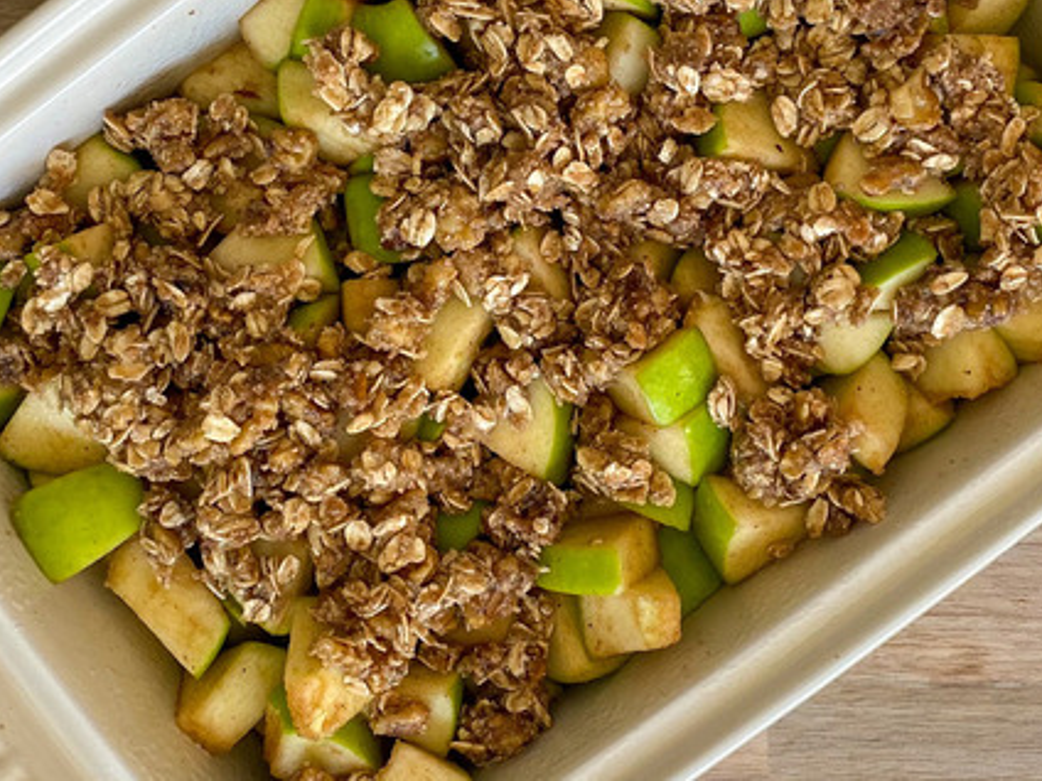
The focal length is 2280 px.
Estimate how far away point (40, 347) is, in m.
0.529
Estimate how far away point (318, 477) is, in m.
0.517
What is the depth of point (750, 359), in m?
0.525
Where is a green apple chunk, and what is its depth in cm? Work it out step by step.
Pixel: (170, 605)
Opposite edges: (116, 548), (219, 652)
Apparent size = sqrt((219 - 116)^2 + (652 - 548)^2) = 146 px
Actual size: about 3.4 cm
Distance = focal length * actual size / apparent size = 2280 * 3.4 / 146 = 53.1 cm
